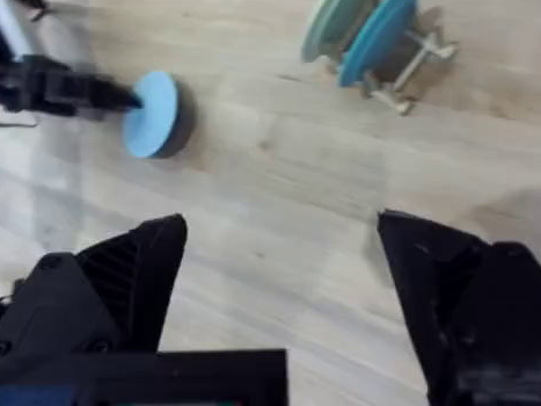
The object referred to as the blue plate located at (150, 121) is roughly 11.2 cm long.
